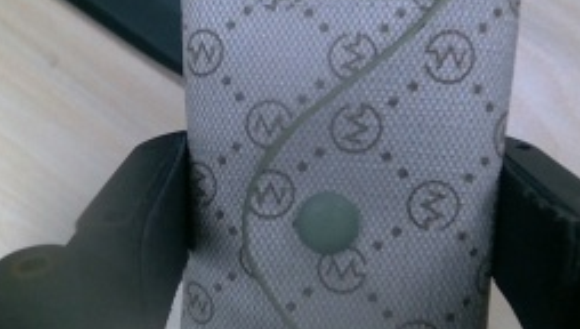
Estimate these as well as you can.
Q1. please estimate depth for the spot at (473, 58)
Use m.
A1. 0.074 m

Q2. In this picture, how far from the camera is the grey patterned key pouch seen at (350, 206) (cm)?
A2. 8.0 cm

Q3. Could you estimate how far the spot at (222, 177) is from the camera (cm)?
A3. 8.3 cm

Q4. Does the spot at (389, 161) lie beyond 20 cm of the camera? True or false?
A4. false

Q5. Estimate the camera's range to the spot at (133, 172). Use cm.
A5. 8.2 cm

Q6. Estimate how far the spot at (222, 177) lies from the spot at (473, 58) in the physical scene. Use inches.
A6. 1.7 in

